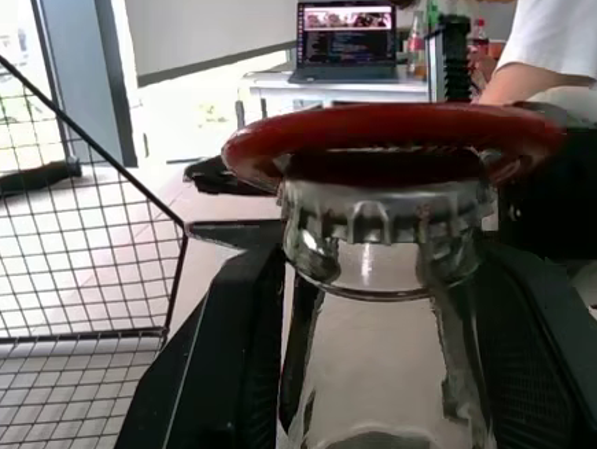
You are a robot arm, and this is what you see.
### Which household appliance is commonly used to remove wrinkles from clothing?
A clothes iron

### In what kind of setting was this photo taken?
An indoor room with a tiled floor

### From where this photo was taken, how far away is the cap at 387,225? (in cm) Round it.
7 cm

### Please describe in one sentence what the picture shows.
A black gripper holds a clear glass bottle with a metal cap beneath a red ring-shaped object, with a black wire mesh to the left and a laptop on a white table in the background.

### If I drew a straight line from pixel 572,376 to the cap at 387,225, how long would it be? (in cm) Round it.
3 cm

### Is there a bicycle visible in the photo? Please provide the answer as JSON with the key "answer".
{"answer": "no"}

